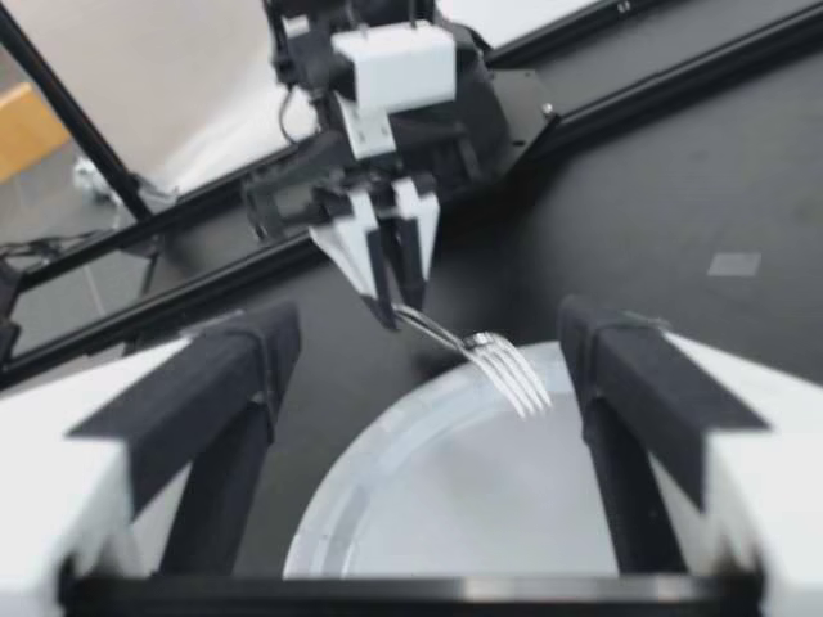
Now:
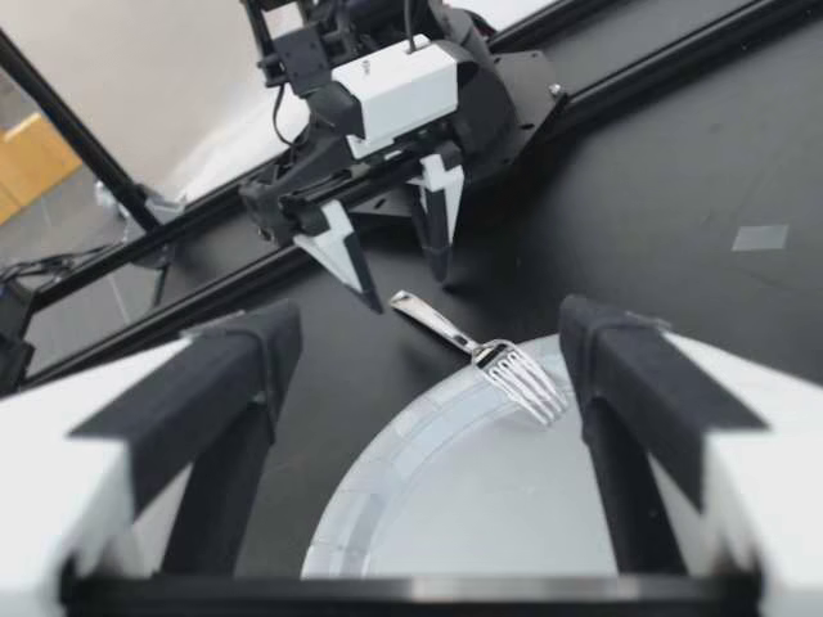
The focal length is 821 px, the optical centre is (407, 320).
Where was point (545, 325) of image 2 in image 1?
[530, 334]
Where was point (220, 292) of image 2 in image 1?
[212, 284]
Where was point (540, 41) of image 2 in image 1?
[534, 61]
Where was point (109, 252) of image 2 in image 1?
[99, 238]
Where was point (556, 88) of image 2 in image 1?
[548, 108]
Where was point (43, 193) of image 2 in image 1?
[17, 171]
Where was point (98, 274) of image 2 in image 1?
[86, 259]
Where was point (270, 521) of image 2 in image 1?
[257, 507]
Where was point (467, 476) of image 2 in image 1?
[450, 472]
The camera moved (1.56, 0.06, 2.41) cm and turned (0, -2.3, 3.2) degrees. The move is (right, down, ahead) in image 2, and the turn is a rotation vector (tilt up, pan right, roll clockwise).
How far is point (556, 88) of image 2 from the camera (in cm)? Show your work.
In image 1: (548, 108)
Lens distortion: small
With the camera's turn undone = (548, 108) rotated by (0, 2.3, -3.2) degrees = (570, 98)
Shift in x = 570 - 556 = 14 px
Pixels from centre = 570 - 407 = 163 px
Depth = (focal length * move right - pixels from centre * move ahead) / shift = (821 * 1.56 - 163 * 2.41) / 14 = (1280.76 - 392.83) / 14 = 887.93 / 14 = 63.4 cm
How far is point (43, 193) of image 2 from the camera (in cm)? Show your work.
In image 1: (17, 171)
Lens distortion: small
With the camera's turn undone = (17, 171) rotated by (0, 2.3, -3.2) degrees = (49, 194)
Shift in x = 49 - 43 = 6 px, too small to triangulate
Estimated depth ~ 368.9 cm
